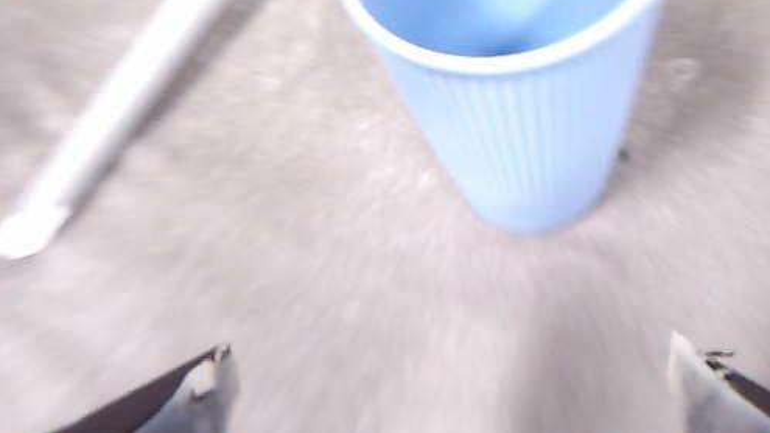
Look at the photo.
Operator: Is moving up or moving down in the wrist cam view what aims the gripper at the cup at (518, 61)?
Robot: Up.
Operator: What is the distance that the fingertips are from the brush handle at (136, 89)?
Robot: 9.2 inches.
Operator: How far in front of the tool tip does the cup at (518, 61) sit along the gripper's axis, ignoring sideways offset?
Robot: 1.5 inches.
Operator: In the left-right direction, how far is the cup at (518, 61) from the fingers?
Robot: Right: 0.5 inches.
